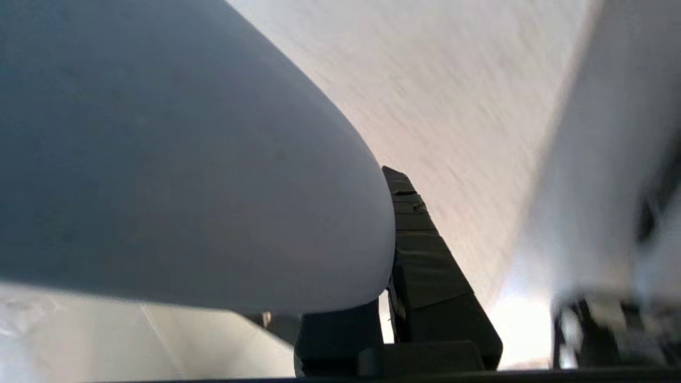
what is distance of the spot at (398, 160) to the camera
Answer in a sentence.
The spot at (398, 160) appears at a camera distance of 23.1 centimeters.
